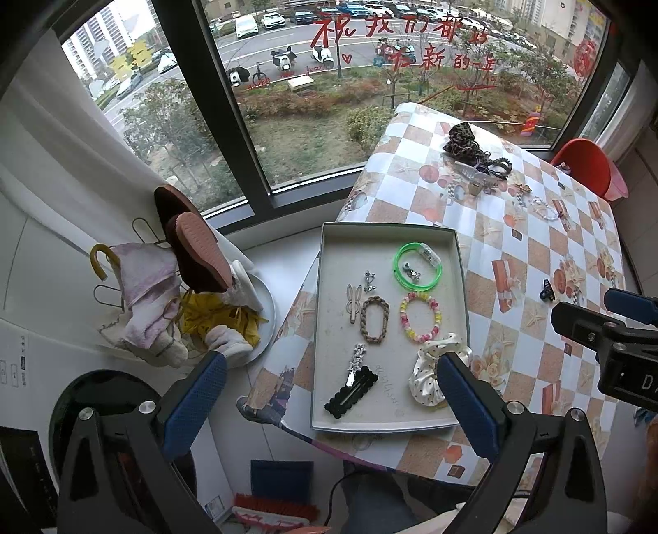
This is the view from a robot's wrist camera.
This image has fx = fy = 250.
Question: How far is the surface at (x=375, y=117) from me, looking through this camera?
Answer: 0.696 meters from the camera.

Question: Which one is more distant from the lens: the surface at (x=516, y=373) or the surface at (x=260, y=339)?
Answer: Probably the surface at (x=260, y=339).

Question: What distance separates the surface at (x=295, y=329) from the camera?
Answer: Estimated at 0.360 meters.

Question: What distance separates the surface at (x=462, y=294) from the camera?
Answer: Estimated at 0.334 meters.

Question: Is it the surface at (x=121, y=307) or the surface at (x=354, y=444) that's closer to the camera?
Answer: The nearer one is the surface at (x=354, y=444).

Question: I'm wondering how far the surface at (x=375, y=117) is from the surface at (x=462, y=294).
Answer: roughly 0.663 meters

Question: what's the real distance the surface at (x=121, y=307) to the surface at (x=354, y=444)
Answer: ~0.614 meters

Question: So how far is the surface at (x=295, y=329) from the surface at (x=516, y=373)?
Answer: Estimated: 0.360 meters.

